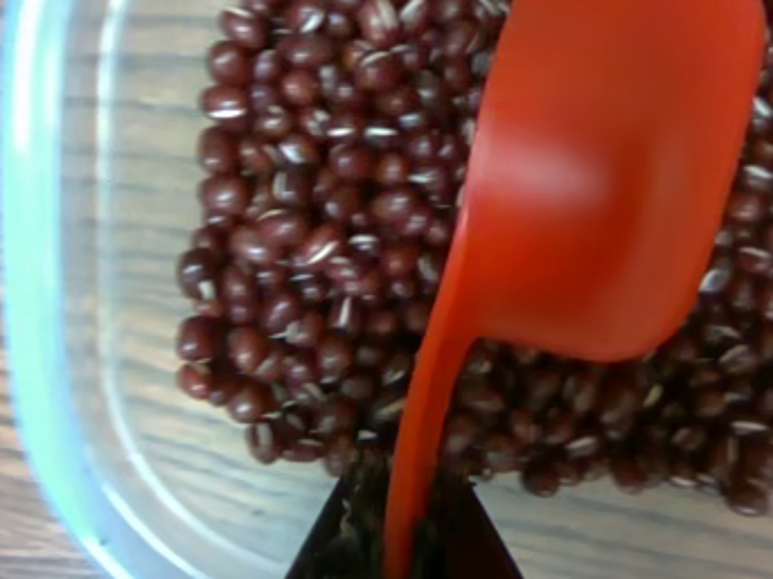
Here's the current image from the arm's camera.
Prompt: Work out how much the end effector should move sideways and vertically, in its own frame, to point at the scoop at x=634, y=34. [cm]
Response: 2.9cm to the right and 5.5cm up.

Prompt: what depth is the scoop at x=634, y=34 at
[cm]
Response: 9.9cm.

